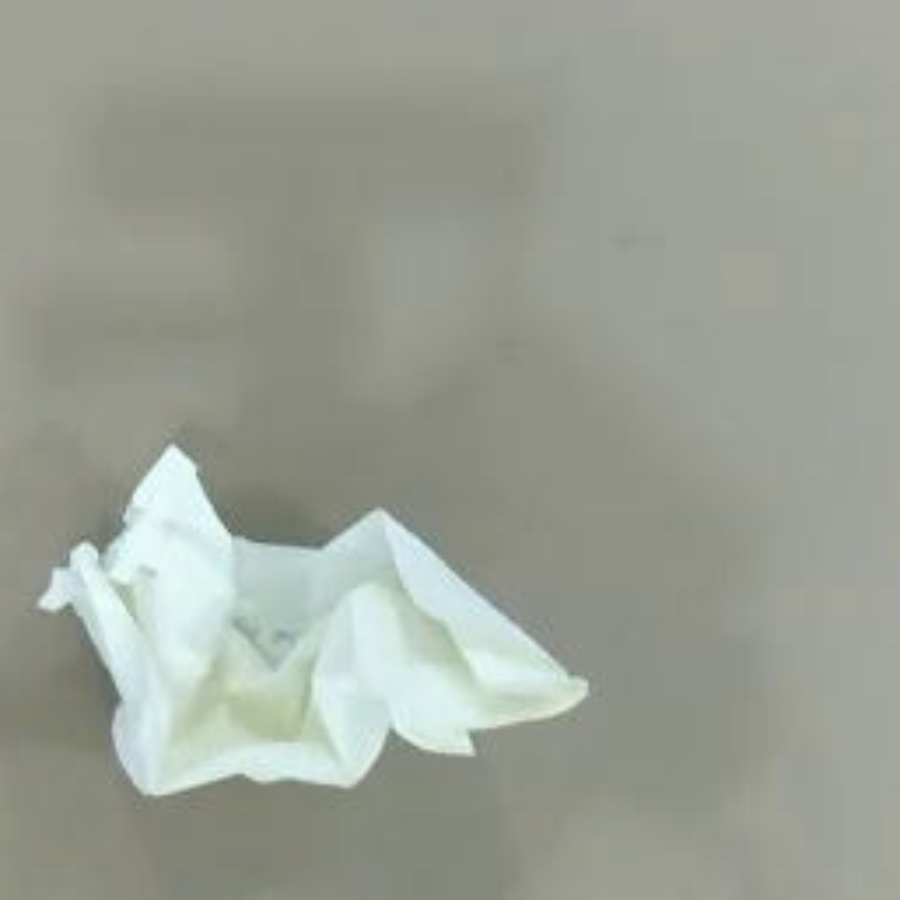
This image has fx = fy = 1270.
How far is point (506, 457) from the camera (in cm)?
22.8
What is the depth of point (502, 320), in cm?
22.3
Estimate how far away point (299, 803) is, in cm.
23.7
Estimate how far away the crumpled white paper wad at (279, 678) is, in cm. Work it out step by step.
Physical size ≈ 6.0 cm
Opposite edges: (180, 793), (408, 532)
Size in the image = √((408 − 180)² + (793 − 532)²) = 347 px
Distance from the camera = focal length × physical size ÷ size in the image = 1270 × 6.0 ÷ 347 = 22.0 cm
